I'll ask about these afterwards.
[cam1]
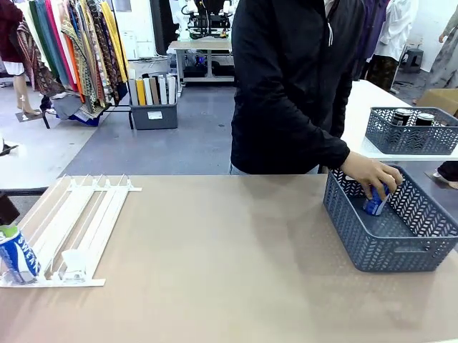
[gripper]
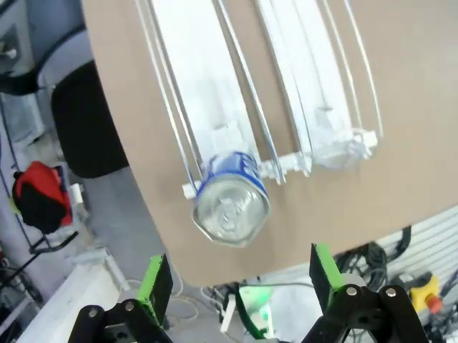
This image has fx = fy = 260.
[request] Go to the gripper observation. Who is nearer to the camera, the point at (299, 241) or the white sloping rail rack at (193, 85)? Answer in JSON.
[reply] {"result": "white sloping rail rack at (193, 85)"}
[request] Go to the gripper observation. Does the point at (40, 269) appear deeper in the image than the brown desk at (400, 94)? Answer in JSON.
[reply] {"result": true}
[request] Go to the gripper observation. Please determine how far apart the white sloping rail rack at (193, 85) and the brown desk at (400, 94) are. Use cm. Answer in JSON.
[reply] {"result_cm": 26}
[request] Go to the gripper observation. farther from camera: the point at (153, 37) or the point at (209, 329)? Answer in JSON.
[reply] {"result": "point at (209, 329)"}
